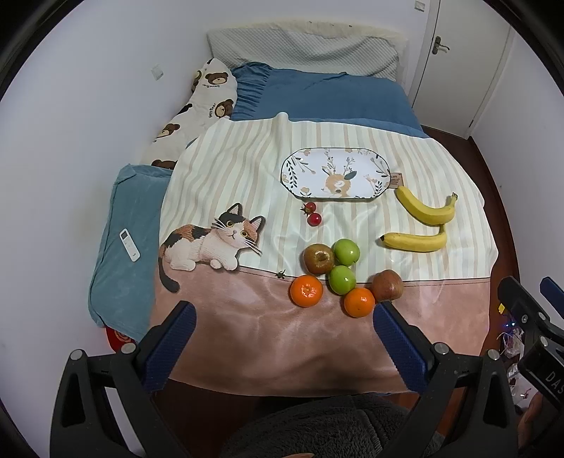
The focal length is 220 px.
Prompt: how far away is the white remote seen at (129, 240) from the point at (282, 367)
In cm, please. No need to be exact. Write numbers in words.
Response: Seventy-five centimetres.

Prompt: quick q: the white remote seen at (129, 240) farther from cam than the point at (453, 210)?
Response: Yep.

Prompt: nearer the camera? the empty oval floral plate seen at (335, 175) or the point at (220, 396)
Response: The empty oval floral plate seen at (335, 175).

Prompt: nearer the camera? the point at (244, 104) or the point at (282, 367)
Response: The point at (282, 367).

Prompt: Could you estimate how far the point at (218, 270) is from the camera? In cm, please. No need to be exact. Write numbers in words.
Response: Forty-three centimetres.

